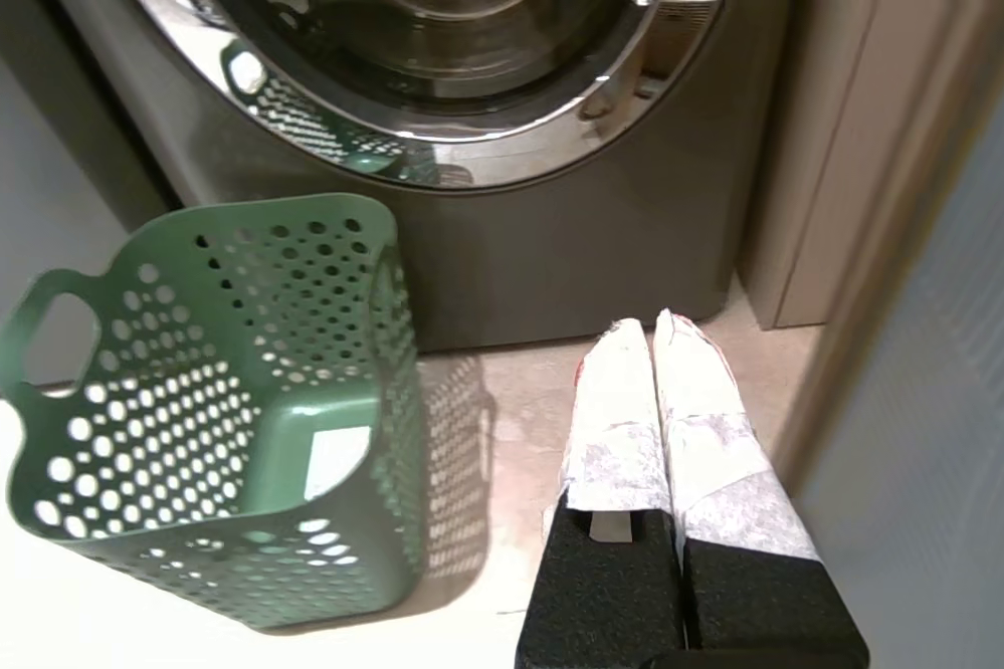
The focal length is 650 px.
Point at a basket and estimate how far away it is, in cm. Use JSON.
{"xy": [222, 403], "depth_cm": 78.5}
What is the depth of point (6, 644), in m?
0.70
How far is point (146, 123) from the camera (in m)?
0.66
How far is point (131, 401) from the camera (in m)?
0.63
